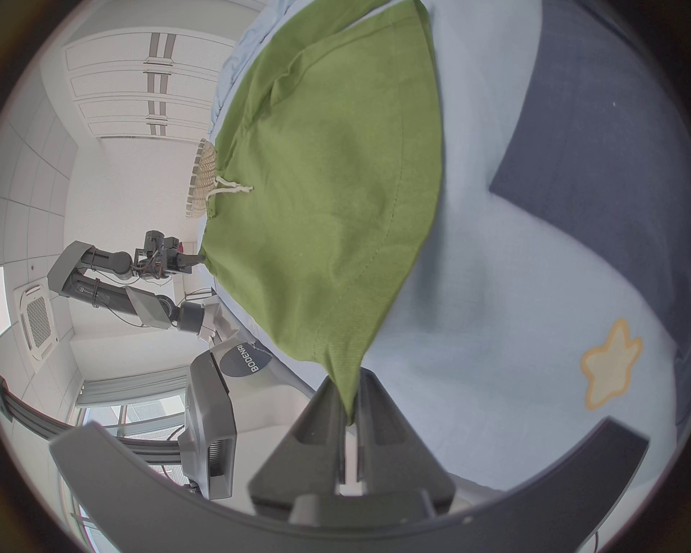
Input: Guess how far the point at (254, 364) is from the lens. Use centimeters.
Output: 21
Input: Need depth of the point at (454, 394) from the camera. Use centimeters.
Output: 8
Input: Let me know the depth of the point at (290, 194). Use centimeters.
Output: 16
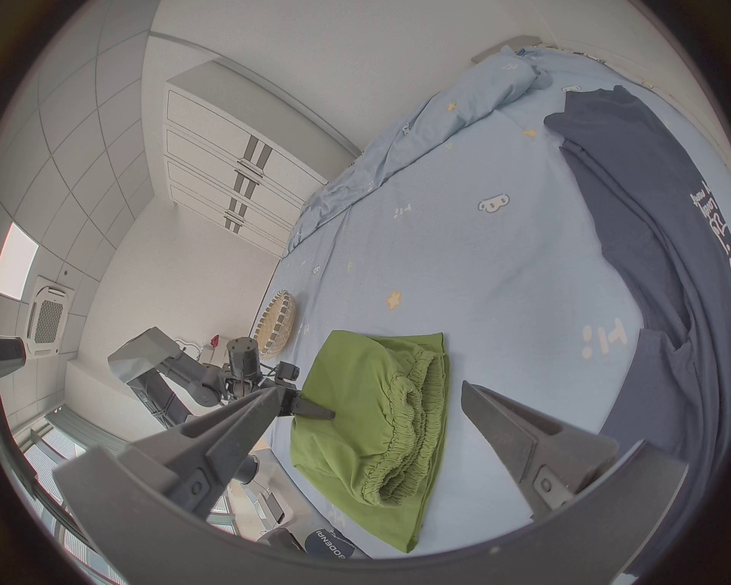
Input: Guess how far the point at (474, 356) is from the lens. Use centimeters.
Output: 21
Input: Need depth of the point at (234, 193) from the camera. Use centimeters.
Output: 153
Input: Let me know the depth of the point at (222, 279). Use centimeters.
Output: 258
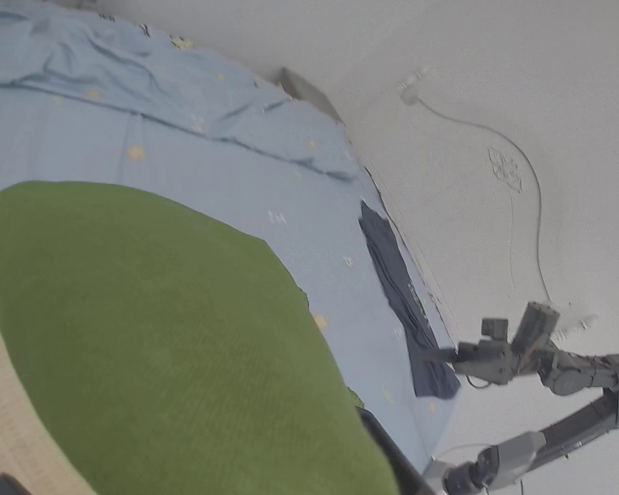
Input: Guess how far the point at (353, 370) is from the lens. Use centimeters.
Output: 44
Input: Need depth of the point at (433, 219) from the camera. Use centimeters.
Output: 102
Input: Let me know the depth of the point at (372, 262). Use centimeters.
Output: 74
